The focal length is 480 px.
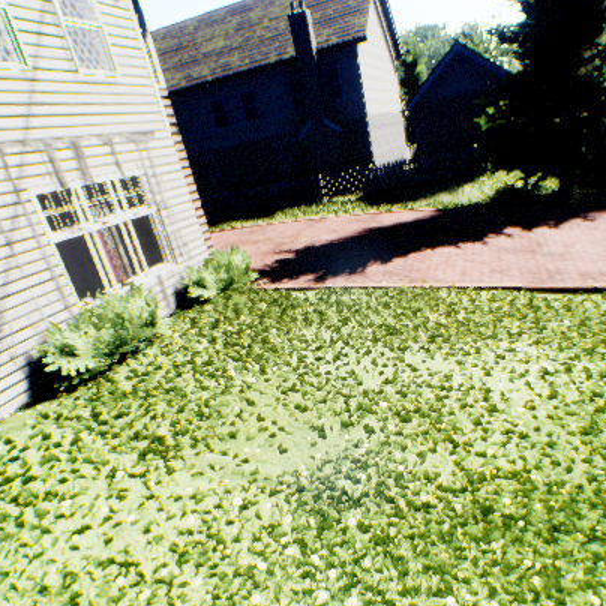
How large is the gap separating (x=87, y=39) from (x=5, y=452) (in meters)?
7.65

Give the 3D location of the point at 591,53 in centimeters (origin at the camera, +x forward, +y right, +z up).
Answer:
(1751, 1040, 883)

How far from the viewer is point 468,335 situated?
8146 mm

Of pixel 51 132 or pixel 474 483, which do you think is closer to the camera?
pixel 474 483

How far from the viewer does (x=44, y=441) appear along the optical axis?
5.72 metres

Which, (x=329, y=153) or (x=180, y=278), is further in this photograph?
(x=329, y=153)

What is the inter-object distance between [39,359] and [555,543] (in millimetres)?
7389

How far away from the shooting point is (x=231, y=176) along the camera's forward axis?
30.8m

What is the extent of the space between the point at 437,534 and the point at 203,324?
5.62m

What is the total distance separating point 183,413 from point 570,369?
552 centimetres

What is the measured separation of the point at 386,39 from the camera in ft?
107

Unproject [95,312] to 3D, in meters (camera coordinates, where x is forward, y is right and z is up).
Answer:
(8.05, -3.30, -0.21)

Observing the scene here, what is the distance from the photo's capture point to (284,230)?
20498 mm

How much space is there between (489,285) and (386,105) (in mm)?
23653

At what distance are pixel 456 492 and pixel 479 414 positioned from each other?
61.2 inches

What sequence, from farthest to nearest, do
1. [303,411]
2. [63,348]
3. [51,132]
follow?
1. [51,132]
2. [63,348]
3. [303,411]

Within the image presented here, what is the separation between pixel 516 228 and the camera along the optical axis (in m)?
15.5

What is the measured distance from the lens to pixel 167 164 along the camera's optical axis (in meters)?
11.0

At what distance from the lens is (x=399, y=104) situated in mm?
35065

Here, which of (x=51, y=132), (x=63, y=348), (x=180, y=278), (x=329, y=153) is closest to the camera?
(x=63, y=348)

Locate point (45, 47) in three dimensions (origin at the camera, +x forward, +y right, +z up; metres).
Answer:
(8.59, -4.06, 4.01)

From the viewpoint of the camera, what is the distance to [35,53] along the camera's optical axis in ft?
27.5
